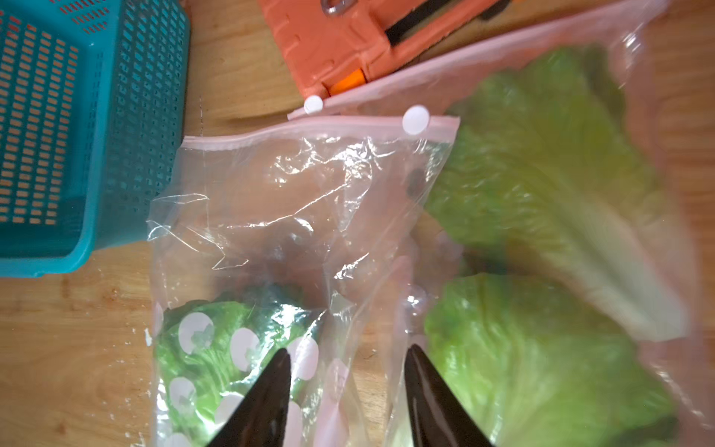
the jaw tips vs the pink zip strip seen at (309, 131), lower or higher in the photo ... Lower
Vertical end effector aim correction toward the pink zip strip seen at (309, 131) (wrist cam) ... Up
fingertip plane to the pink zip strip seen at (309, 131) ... 0.152m
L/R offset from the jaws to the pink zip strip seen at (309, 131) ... Left 0.035m
